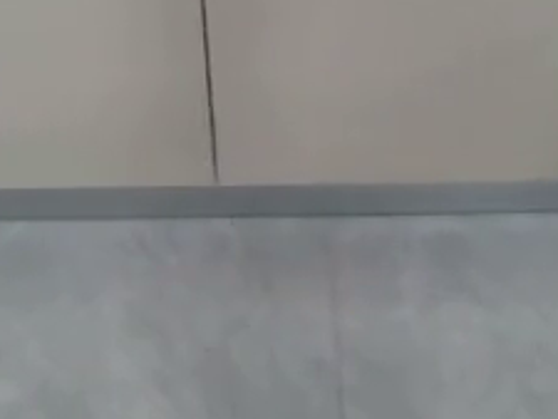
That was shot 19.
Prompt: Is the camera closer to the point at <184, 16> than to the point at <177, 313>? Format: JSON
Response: {"answer": true}

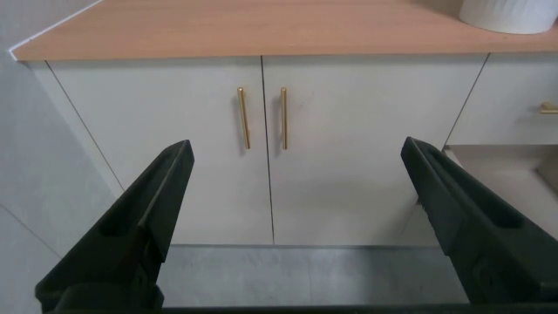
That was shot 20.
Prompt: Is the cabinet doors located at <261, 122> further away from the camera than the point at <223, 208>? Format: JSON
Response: {"answer": false}

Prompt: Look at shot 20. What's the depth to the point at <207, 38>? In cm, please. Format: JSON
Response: {"answer_cm": 51.8}

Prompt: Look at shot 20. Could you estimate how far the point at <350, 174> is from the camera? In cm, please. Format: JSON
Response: {"answer_cm": 71.6}

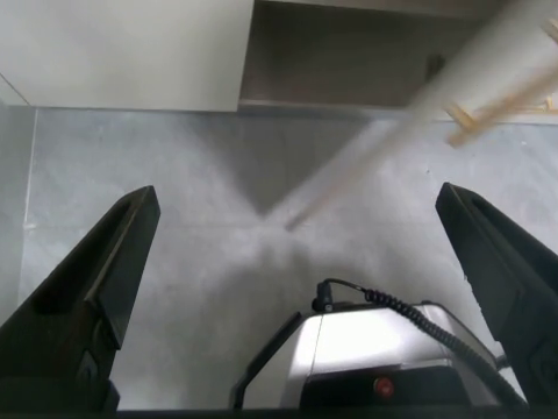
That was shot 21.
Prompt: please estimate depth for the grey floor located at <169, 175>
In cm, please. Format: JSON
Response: {"answer_cm": 85.0}

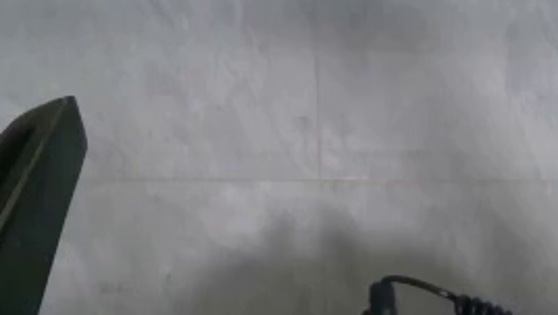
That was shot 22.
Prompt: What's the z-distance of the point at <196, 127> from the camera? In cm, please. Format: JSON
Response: {"answer_cm": 87.0}

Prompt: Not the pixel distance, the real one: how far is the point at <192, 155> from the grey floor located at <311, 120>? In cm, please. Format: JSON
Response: {"answer_cm": 16.3}

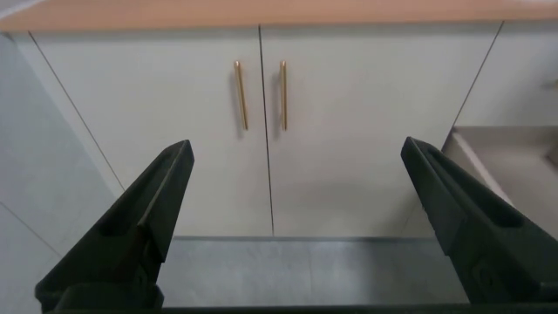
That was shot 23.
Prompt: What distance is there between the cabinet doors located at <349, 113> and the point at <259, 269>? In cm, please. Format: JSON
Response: {"answer_cm": 63.2}

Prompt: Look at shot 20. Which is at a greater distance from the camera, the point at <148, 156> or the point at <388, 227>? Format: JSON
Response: {"answer": "point at <388, 227>"}

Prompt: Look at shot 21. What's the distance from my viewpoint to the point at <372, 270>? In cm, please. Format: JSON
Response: {"answer_cm": 88.1}

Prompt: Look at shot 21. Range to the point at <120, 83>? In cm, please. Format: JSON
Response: {"answer_cm": 66.3}

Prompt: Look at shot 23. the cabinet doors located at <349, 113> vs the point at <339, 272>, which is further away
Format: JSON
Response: {"answer": "point at <339, 272>"}

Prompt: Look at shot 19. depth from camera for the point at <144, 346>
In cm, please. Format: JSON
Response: {"answer_cm": 85.5}

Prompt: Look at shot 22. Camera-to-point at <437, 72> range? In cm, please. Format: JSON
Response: {"answer_cm": 93.6}

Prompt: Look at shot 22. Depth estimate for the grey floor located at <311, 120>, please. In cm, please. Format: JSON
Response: {"answer_cm": 89.4}

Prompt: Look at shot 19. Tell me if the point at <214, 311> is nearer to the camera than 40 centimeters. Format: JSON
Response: {"answer": false}

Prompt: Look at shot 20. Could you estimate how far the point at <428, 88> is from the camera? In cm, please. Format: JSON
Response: {"answer_cm": 54.4}

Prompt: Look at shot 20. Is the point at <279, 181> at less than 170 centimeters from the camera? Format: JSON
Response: {"answer": true}

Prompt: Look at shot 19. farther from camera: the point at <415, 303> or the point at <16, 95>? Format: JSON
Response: {"answer": "point at <415, 303>"}

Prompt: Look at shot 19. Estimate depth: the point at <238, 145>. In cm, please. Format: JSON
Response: {"answer_cm": 81.2}

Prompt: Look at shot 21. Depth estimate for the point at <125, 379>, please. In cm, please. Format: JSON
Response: {"answer_cm": 74.5}

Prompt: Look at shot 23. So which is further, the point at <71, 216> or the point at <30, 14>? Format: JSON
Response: {"answer": "point at <71, 216>"}

